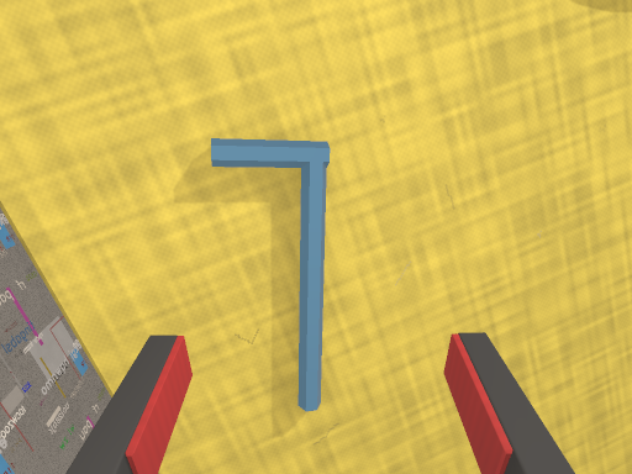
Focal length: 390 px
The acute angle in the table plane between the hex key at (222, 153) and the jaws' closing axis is 88°.
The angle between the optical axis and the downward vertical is 17°.
